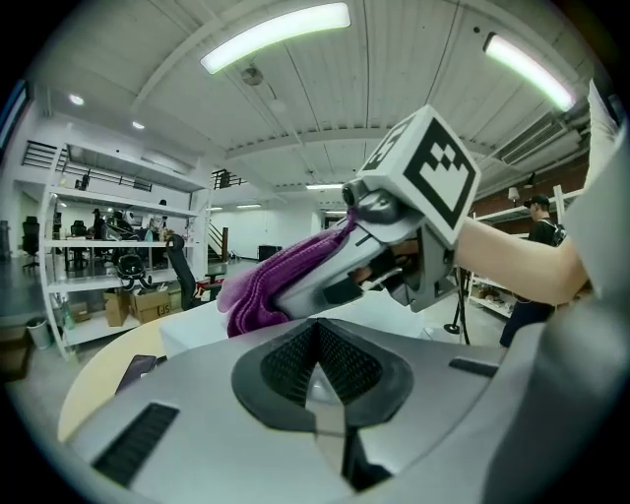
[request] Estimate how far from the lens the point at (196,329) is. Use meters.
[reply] 0.458 m.
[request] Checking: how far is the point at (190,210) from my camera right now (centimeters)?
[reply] 203.2 cm.
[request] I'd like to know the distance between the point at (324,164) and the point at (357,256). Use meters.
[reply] 3.552 m.
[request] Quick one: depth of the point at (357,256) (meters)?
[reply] 0.108 m.
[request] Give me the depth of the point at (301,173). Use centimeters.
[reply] 359.7 cm.
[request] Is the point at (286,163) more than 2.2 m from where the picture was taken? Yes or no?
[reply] Yes.
